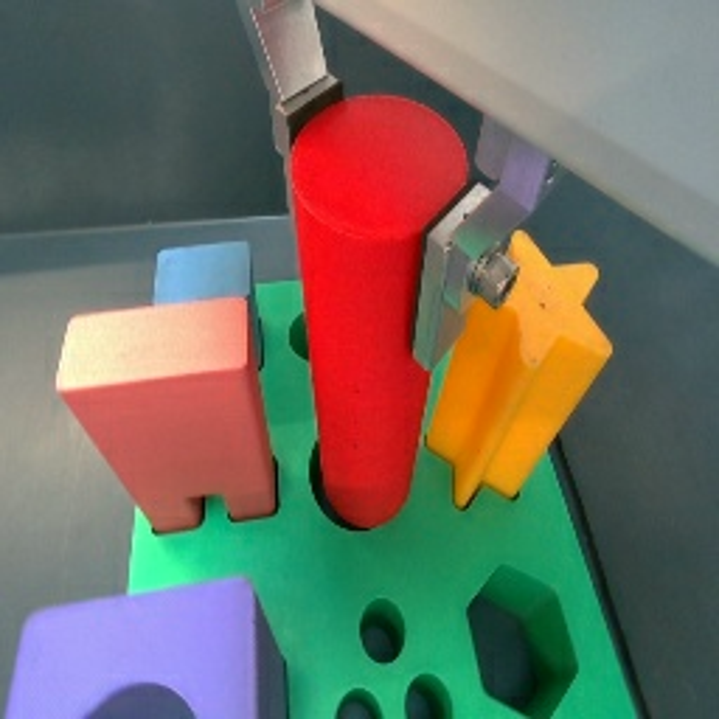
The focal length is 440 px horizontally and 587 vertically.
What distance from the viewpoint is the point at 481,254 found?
0.344 feet

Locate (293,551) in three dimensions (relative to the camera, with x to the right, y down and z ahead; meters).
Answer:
(-0.030, 0.074, 0.223)

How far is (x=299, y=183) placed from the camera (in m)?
0.122

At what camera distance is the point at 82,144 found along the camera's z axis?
0.338 m

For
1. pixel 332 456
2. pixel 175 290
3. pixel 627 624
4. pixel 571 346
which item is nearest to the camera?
pixel 571 346

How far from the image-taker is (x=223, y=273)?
235mm

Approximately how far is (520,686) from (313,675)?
12.4 cm

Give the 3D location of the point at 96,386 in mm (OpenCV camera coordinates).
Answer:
(-84, 7, 144)

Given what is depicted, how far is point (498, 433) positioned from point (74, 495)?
26.3cm

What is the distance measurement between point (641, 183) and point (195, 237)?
1.229 ft

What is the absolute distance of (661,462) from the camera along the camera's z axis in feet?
0.846

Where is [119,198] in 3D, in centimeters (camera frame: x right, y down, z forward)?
(-19.7, -10.3, 37.0)

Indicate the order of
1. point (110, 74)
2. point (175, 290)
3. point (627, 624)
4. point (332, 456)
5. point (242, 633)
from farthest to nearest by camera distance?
point (110, 74), point (627, 624), point (175, 290), point (332, 456), point (242, 633)

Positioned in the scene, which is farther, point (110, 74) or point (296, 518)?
point (110, 74)

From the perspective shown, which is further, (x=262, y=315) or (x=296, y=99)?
(x=262, y=315)

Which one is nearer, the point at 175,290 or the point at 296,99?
the point at 296,99

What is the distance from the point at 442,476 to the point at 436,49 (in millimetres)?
194

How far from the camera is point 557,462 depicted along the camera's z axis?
305 millimetres

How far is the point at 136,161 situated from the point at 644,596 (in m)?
0.421

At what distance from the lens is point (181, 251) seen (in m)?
0.240

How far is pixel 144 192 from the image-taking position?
0.370 metres

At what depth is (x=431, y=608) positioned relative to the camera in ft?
0.702

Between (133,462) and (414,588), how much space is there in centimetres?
13.8
